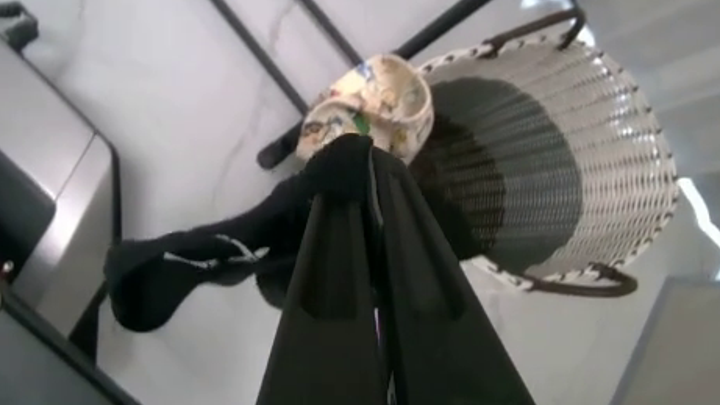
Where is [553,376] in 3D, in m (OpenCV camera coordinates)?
(0.441, 0.397, 1.213)

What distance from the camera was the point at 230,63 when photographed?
0.93m

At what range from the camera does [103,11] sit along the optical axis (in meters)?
0.83

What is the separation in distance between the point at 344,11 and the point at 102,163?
26.17 inches

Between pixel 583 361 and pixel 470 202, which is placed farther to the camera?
pixel 583 361

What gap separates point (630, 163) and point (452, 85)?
1.028 ft

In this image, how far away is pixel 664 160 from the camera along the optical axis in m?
0.80

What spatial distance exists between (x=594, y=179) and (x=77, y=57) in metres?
0.90

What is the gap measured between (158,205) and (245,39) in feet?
1.17

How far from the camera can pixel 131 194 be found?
832 millimetres

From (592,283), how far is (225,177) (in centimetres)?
60.8

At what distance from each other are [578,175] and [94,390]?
0.81m

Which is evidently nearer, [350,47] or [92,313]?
[92,313]

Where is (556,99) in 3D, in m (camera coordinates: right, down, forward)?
(0.311, -0.165, 0.821)

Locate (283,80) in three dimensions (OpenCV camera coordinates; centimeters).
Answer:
(-15.1, -23.8, 97.0)

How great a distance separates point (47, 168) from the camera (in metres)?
0.55

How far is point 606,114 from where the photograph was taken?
31.54 inches

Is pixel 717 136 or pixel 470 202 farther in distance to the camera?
pixel 717 136

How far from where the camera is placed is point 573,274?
0.64 m

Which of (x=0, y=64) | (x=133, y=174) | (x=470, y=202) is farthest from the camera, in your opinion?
(x=470, y=202)

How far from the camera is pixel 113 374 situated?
0.78m

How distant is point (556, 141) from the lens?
88.5cm

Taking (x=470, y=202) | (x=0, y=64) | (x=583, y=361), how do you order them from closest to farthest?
(x=0, y=64), (x=470, y=202), (x=583, y=361)
